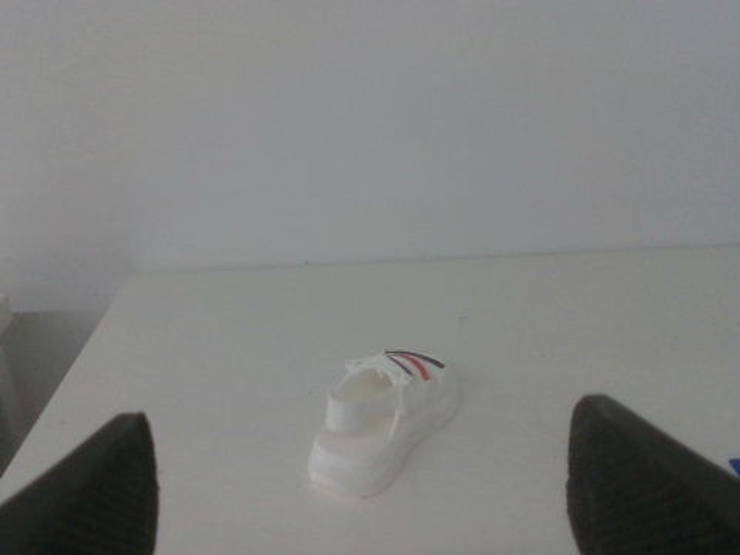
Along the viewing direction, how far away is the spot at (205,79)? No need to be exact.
60 cm
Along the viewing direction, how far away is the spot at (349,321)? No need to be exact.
57 cm
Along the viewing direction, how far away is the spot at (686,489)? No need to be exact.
9 cm
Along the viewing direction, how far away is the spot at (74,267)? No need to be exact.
67 cm
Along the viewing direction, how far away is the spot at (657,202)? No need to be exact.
67 cm
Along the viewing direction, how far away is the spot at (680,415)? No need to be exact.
43 cm
